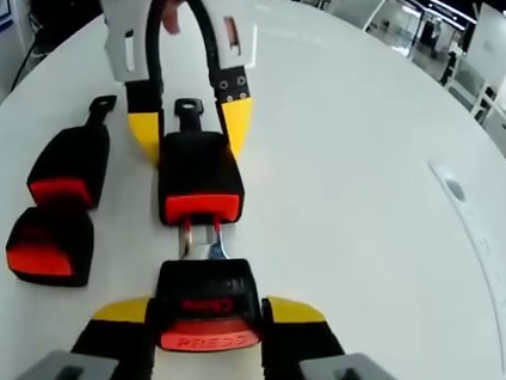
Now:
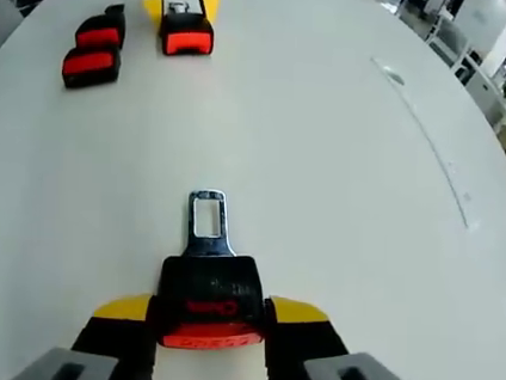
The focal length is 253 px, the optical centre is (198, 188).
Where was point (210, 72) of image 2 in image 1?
hidden
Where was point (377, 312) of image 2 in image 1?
out of view
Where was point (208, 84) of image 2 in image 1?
hidden
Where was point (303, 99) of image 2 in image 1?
[358, 295]
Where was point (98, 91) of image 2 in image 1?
[58, 289]
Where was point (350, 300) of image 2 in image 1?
out of view
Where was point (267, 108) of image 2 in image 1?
hidden
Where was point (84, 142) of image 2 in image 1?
out of view
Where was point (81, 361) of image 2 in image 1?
on the gripper
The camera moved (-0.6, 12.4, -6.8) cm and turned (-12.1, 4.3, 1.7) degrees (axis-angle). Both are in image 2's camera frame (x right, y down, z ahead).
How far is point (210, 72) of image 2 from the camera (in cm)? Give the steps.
In image 1: hidden, so can't triangulate
Depth ≈ 22.4 cm
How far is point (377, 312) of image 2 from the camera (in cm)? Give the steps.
In image 1: out of view, so can't triangulate
Depth ≈ 13.1 cm
